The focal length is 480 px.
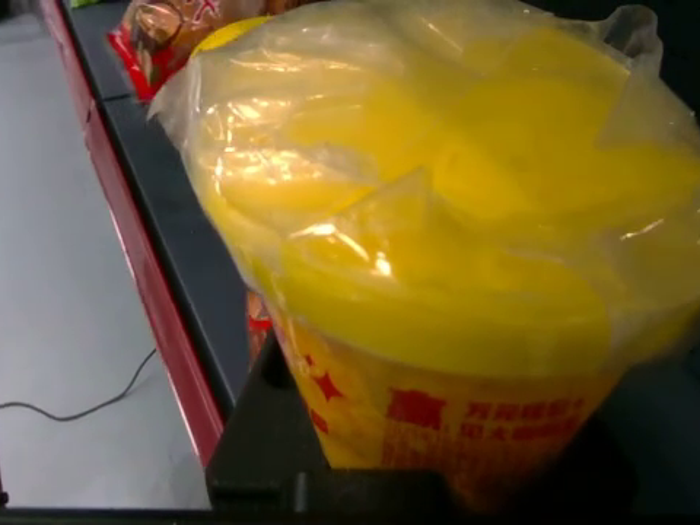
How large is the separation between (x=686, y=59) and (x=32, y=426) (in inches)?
55.70

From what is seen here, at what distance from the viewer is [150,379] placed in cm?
123.3

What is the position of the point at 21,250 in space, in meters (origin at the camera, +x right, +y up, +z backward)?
(-1.023, 0.039, -1.484)

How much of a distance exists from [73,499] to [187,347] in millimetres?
1020

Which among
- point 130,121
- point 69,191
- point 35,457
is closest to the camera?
point 130,121

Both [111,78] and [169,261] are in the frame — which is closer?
[169,261]

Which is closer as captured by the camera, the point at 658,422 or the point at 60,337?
the point at 658,422

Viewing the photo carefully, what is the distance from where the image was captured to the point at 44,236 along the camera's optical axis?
4.966 feet

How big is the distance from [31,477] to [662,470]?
1.273 meters

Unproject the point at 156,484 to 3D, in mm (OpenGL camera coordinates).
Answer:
(-438, -506, -1084)

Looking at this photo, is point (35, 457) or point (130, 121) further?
point (35, 457)

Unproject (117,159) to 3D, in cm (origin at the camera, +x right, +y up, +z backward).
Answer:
(-21.2, 9.4, -43.5)

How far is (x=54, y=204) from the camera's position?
5.230ft

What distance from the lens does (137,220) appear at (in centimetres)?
38.6

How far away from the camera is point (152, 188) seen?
1.317ft

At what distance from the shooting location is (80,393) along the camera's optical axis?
1210 mm

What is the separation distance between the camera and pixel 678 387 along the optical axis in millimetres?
338

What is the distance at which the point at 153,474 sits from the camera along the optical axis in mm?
1096

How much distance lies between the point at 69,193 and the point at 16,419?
780 millimetres

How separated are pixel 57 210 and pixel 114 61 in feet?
4.021

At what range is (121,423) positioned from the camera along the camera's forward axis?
1166 millimetres

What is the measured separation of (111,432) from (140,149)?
3.170 feet

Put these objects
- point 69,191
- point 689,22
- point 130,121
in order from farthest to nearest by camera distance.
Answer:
1. point 69,191
2. point 130,121
3. point 689,22
